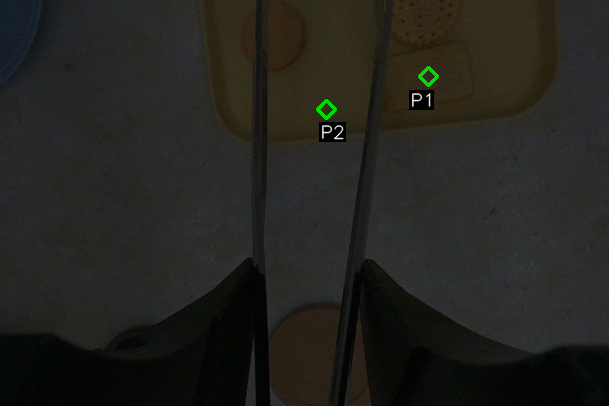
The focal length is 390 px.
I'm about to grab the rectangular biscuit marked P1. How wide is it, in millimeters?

About 35 millimeters

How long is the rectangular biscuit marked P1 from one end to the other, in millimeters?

About 53 millimeters

